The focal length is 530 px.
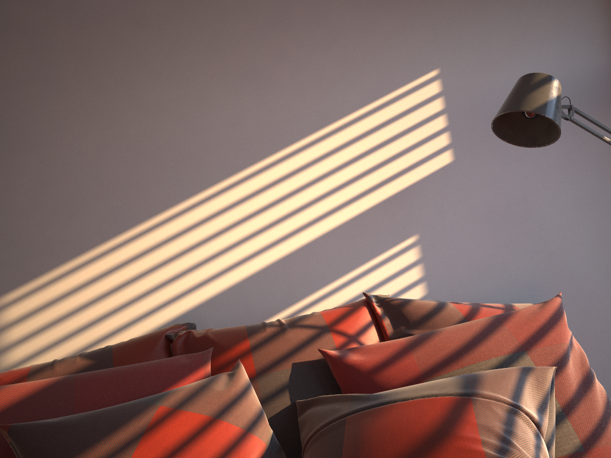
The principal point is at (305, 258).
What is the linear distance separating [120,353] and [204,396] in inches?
17.4

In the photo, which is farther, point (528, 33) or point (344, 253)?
point (528, 33)

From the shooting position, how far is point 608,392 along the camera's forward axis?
6.85 ft

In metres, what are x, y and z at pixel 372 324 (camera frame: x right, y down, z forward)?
(0.22, 0.22, 1.73)

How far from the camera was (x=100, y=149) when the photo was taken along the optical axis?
1.91 m

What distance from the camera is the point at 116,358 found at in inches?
63.5

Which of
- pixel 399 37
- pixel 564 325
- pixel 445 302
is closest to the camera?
pixel 564 325

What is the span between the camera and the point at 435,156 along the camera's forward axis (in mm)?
2072

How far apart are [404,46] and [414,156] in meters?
0.44

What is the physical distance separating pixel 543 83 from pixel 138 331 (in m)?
1.53

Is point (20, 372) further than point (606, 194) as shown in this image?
No

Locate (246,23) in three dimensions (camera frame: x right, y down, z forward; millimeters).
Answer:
(-224, -895, 2016)

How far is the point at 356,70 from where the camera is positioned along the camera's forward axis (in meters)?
2.06

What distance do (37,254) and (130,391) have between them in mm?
763

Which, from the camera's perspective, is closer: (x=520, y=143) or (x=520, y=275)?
(x=520, y=143)

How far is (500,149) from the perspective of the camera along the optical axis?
2.11 meters

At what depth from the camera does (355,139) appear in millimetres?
2034

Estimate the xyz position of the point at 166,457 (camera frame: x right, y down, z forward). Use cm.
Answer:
(-30, 42, 112)

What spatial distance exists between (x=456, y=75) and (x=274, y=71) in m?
0.73

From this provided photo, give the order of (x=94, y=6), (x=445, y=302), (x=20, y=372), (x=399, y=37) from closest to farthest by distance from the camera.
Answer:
1. (x=20, y=372)
2. (x=445, y=302)
3. (x=94, y=6)
4. (x=399, y=37)

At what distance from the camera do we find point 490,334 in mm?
1451

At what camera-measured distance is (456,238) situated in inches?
81.0

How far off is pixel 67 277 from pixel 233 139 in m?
0.77
